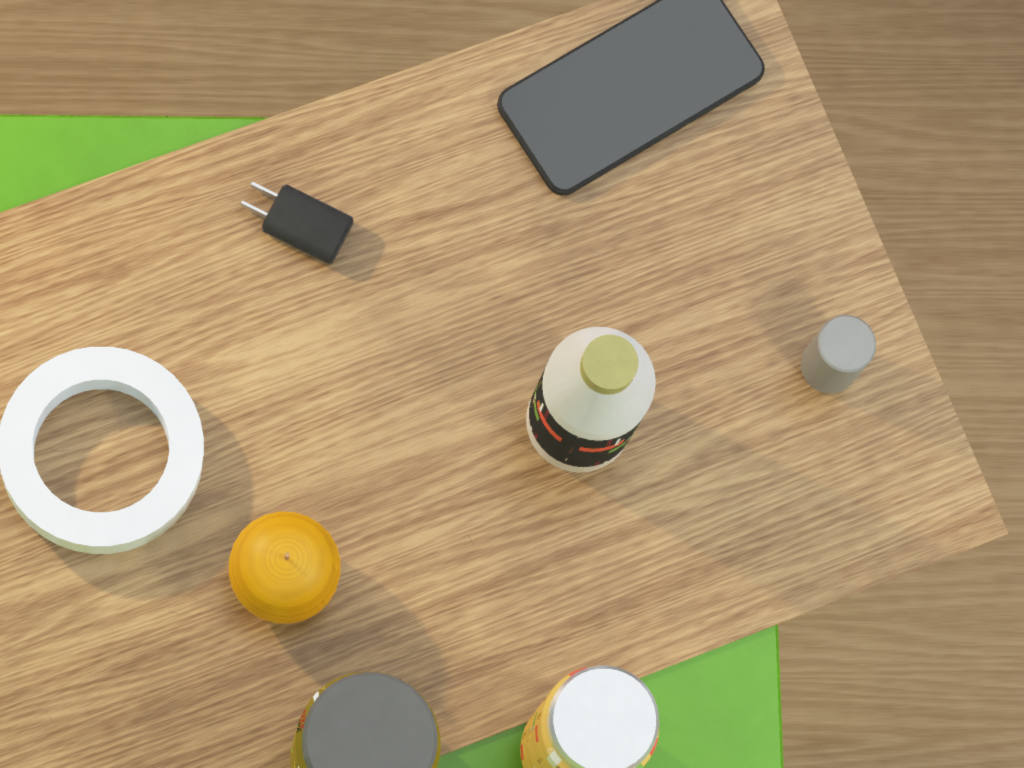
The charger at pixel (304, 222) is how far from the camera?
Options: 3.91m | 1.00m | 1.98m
1.98m
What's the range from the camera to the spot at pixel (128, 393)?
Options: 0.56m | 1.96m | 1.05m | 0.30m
1.96m
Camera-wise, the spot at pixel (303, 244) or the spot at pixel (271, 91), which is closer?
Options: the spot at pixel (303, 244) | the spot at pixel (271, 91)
the spot at pixel (303, 244)
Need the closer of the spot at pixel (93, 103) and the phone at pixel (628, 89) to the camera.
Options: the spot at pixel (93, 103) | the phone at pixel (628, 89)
the phone at pixel (628, 89)
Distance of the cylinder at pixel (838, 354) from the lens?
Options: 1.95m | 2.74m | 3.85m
1.95m
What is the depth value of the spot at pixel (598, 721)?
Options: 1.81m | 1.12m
1.81m
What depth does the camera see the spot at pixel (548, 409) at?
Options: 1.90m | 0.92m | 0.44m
1.90m
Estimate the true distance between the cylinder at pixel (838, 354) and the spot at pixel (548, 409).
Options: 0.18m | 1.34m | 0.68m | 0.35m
0.18m
